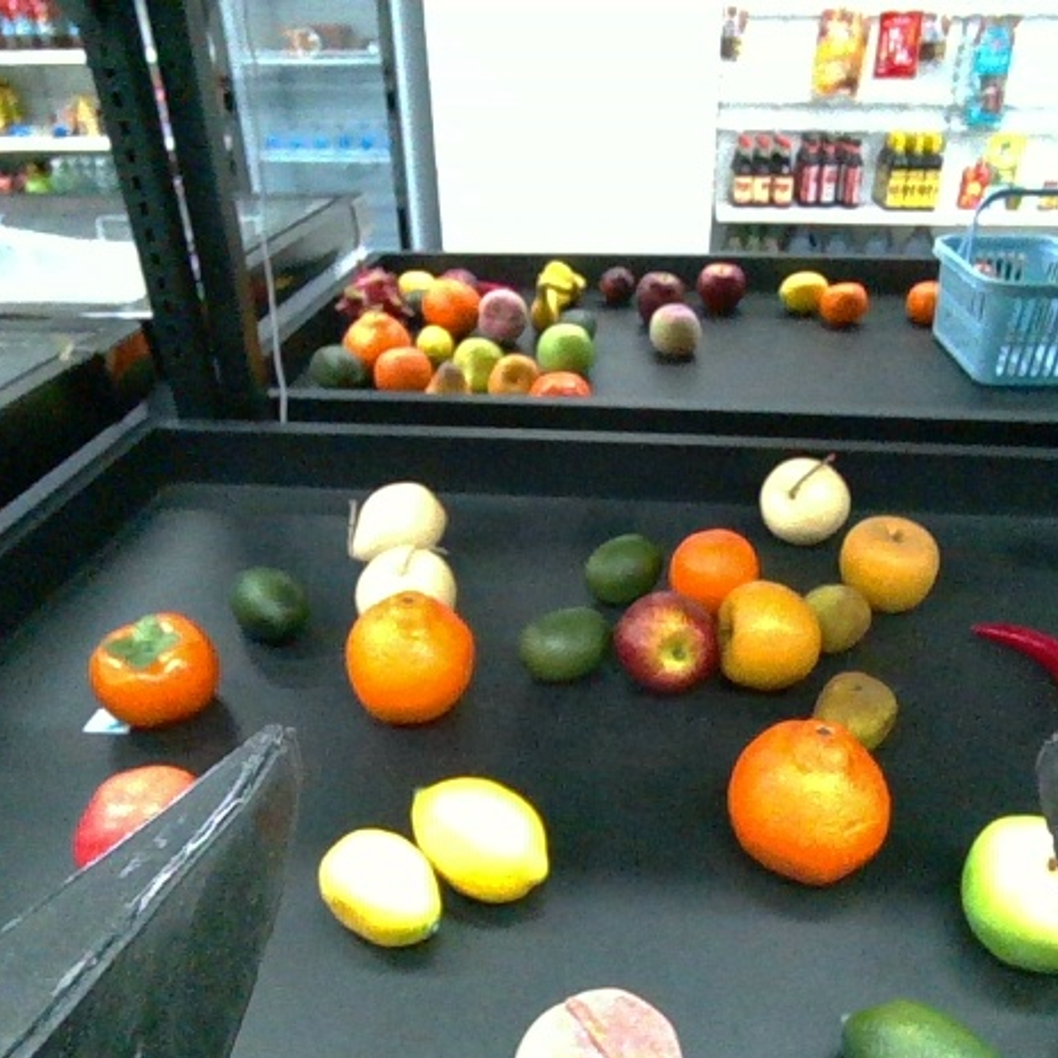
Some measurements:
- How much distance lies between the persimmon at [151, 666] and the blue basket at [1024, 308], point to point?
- about 124.7 cm
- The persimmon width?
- about 9.1 cm
